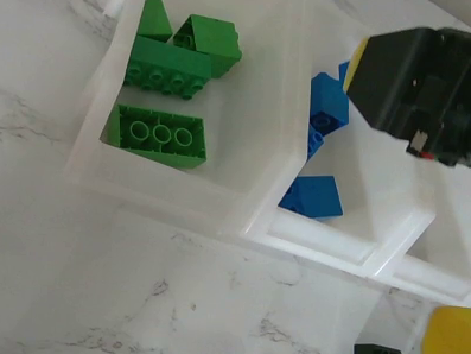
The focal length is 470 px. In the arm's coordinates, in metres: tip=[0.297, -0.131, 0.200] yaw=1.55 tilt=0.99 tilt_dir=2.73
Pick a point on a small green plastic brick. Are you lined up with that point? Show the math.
Small green plastic brick: pixel (167, 138)
Spot straight below the gripper: (15, 346)
Gap right in the image ≈ 0.075 m
Gap up in the image ≈ 0.133 m
Image right, in the arm's axes = (cos(yaw), sin(yaw)) = (cos(1.55), sin(1.55)) = (0.021, 1.000)
Image up, in the arm's axes = (-sin(yaw), cos(yaw)) = (-1.000, 0.021)
Move = gap right · image right + gap up · image up = 0.075 · (0.021, 1.000) + 0.133 · (-1.000, 0.021) = (-0.131, 0.078) m
Goal = tip + move = (0.297, -0.131) + (-0.131, 0.078) = (0.166, -0.053) m
Length of the move = √((-0.131)² + 0.078²) = 0.152 m
Lined up (within 0.02 m)? 0.152 ≥ 0.02, so no
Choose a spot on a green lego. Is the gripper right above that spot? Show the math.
Green lego: pixel (207, 36)
Spot straight below the gripper: (15, 346)
Gap right in the image ≈ 0.098 m
Gap up in the image ≈ 0.216 m
Image right, in the arm's axes = (cos(yaw), sin(yaw)) = (cos(1.55), sin(1.55)) = (0.021, 1.000)
Image up, in the arm's axes = (-sin(yaw), cos(yaw)) = (-1.000, 0.021)
Move = gap right · image right + gap up · image up = 0.098 · (0.021, 1.000) + 0.216 · (-1.000, 0.021) = (-0.214, 0.103) m
Goal = tip + move = (0.297, -0.131) + (-0.214, 0.103) = (0.083, -0.028) m
Length of the move = √((-0.214)² + 0.103²) = 0.237 m
Lined up (within 0.02 m)? 0.237 ≥ 0.02, so no
